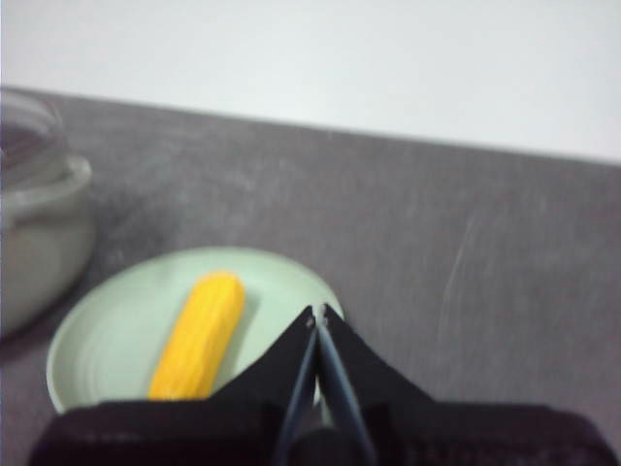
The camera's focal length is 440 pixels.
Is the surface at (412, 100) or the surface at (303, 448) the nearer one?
surface at (303, 448)

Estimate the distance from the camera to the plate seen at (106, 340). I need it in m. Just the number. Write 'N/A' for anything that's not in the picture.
0.326

